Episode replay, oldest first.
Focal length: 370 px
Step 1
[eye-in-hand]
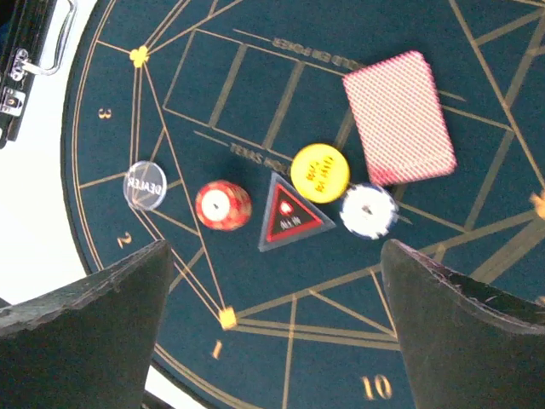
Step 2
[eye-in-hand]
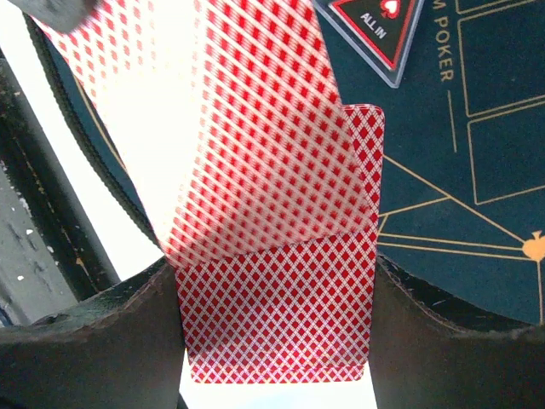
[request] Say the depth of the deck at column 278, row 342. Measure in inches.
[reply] 5 inches, roughly.
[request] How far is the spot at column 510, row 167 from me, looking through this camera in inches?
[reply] 10 inches, roughly.
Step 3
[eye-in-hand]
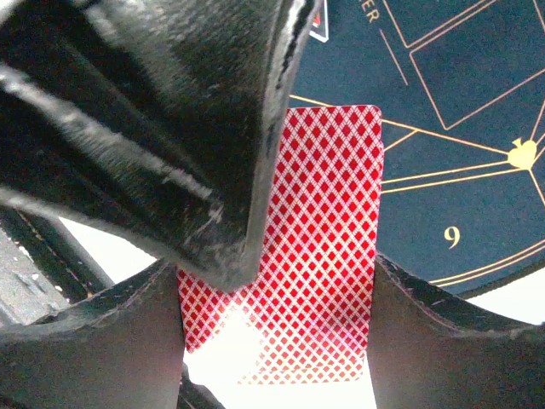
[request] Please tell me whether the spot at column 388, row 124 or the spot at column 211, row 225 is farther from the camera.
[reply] The spot at column 388, row 124 sits farther back.
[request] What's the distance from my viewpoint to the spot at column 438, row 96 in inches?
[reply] Roughly 10 inches from the viewpoint.
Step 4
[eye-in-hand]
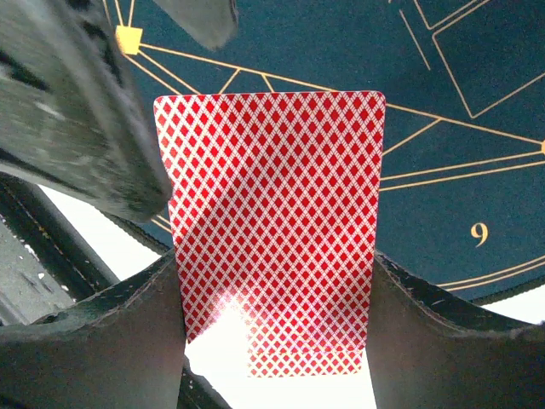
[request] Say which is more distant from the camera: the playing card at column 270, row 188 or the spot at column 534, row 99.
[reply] The spot at column 534, row 99 is more distant.
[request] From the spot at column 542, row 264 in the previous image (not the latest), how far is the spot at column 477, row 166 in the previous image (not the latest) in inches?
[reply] That's roughly 4 inches.
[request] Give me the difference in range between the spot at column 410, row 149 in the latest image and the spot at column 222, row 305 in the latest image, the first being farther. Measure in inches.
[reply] About 6 inches further away.
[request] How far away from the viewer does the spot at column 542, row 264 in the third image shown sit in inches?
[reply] 11 inches, roughly.
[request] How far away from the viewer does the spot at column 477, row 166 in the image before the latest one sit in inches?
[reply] It's about 10 inches away.
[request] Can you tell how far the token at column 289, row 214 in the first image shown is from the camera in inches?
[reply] Maybe 13 inches.
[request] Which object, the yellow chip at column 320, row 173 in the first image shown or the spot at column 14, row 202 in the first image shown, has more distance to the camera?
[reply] Probably the spot at column 14, row 202 in the first image shown.
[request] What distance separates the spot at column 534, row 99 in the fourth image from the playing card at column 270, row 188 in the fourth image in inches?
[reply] approx 9 inches
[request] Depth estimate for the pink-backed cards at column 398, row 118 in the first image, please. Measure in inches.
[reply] Roughly 12 inches from the viewpoint.
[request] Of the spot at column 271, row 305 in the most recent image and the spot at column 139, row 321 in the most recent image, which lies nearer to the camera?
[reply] The closer one is the spot at column 139, row 321 in the most recent image.
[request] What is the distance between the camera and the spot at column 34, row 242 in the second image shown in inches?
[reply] Its depth is about 10 inches.
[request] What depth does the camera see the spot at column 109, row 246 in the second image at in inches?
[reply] Looks like 10 inches.
